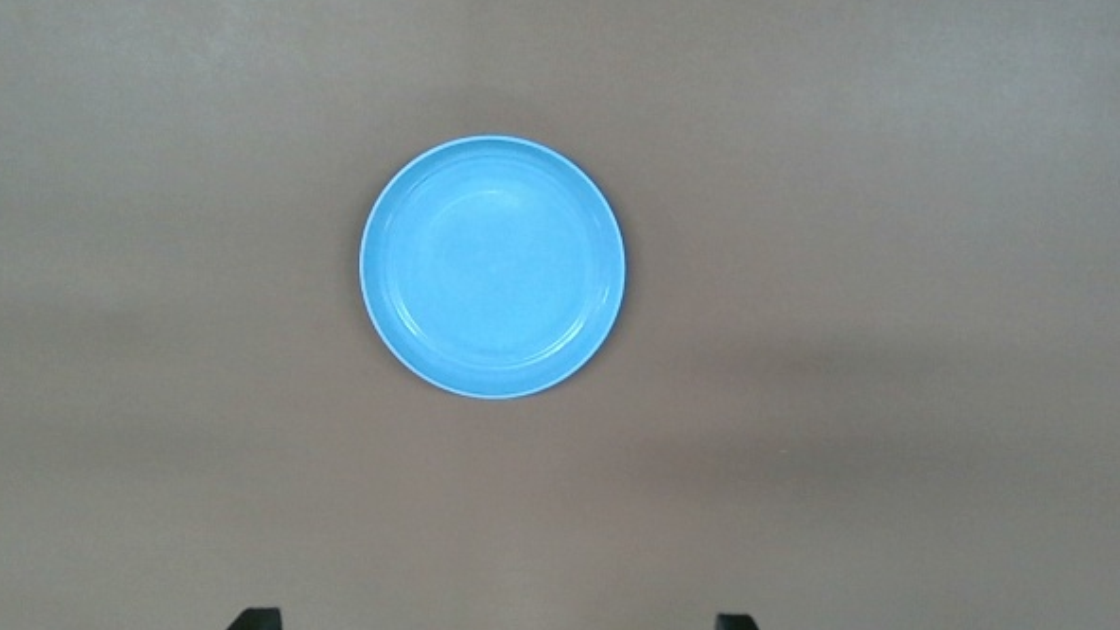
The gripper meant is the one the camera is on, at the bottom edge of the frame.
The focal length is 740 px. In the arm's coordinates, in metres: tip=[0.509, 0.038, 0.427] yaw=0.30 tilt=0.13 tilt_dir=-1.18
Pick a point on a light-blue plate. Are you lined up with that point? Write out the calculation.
Light-blue plate: pixel (492, 252)
Spot straight below the gripper: (526, 304)
Error right in the picture ≈ -0.026 m
Error up in the picture ≈ 0.042 m
Picture right, in the arm's axes = (cos(yaw), sin(yaw)) = (cos(0.30), sin(0.30)) = (0.955, 0.296)
Picture up, in the arm's axes = (-sin(yaw), cos(yaw)) = (-0.296, 0.955)
Move = error right × picture right + error up × picture up = -0.026 × (0.955, 0.296) + 0.042 × (-0.296, 0.955) = (-0.037, 0.032) m
New position = tip + move = (0.509, 0.038) + (-0.037, 0.032) = (0.472, 0.070) m
Distance to move = √((-0.037)² + 0.032²) = 0.049 m
Lined up (within 0.02 m)? 0.049 ≥ 0.02, so no
